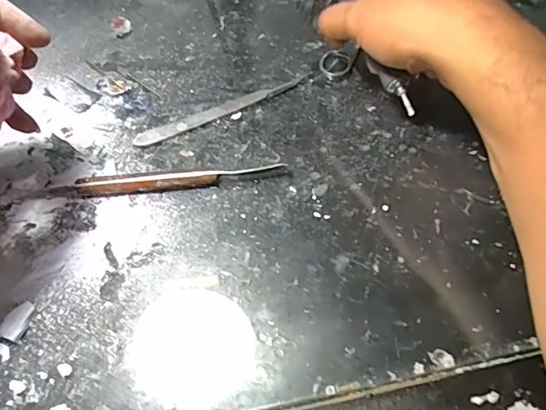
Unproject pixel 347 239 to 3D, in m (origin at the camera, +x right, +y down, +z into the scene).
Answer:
(0.043, 0.020, 0.265)

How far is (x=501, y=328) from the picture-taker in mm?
235

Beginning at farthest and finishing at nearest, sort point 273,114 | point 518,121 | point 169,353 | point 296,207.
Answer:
point 273,114, point 296,207, point 169,353, point 518,121

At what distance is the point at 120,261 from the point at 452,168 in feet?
0.693

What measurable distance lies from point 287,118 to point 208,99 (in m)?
0.061

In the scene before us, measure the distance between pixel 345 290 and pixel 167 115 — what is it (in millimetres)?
178

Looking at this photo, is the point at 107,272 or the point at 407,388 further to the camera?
the point at 107,272

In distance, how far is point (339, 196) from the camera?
28.3cm

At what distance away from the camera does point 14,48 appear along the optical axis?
7.84 inches

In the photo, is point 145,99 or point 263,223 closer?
point 263,223

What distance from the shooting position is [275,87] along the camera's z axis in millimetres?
339

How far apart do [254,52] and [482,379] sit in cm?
27.7

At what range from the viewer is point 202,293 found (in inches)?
9.71

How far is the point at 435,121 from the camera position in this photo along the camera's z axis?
1.022ft

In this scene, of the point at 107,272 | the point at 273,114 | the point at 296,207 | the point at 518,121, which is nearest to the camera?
the point at 518,121

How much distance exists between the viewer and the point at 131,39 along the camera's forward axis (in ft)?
1.245

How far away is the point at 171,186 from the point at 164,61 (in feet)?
0.435

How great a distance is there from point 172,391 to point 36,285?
9.9 centimetres

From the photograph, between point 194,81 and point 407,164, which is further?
point 194,81

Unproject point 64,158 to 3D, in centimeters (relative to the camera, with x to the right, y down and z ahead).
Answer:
(-14.2, -3.2, 30.3)

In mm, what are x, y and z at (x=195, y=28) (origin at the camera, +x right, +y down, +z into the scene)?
(-66, -151, 386)

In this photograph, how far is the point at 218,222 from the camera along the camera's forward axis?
272mm

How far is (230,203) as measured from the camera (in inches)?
11.03
